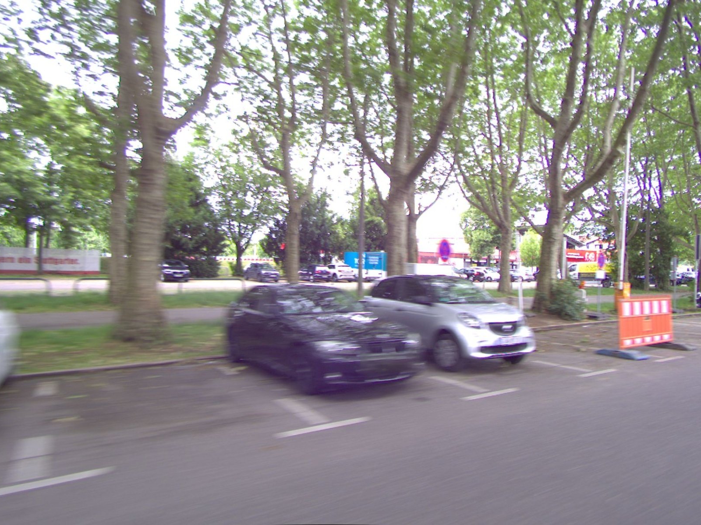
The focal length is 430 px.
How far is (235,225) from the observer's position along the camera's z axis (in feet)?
123

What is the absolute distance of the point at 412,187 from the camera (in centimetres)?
2280

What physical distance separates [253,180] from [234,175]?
176cm

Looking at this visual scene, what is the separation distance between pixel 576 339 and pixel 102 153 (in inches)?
691

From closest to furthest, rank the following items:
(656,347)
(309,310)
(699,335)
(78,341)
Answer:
(309,310), (78,341), (656,347), (699,335)

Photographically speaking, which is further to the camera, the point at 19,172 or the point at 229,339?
the point at 19,172

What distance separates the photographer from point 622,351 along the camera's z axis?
836 centimetres

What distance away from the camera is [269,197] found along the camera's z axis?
35951 mm

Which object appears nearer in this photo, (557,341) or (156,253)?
(156,253)

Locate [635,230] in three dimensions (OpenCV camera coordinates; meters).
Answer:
(23.70, -2.60, 37.35)

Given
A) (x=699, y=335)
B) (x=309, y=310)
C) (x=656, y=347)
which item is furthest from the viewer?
(x=699, y=335)

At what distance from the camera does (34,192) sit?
27.7 meters

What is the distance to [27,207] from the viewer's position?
28970 mm

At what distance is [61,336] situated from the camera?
28.6 ft

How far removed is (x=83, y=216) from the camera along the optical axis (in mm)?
36190

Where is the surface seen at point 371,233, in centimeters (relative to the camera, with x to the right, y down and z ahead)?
(212, -290, 4484)

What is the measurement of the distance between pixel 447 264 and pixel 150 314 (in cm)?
696

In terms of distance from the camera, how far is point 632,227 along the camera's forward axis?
37.1m

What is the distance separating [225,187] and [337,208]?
1191 centimetres

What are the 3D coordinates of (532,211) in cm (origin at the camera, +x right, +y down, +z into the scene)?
(1508, -413, 3677)

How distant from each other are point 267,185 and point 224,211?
4.26 metres

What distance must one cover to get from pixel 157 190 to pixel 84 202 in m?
27.4

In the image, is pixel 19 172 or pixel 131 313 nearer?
pixel 131 313
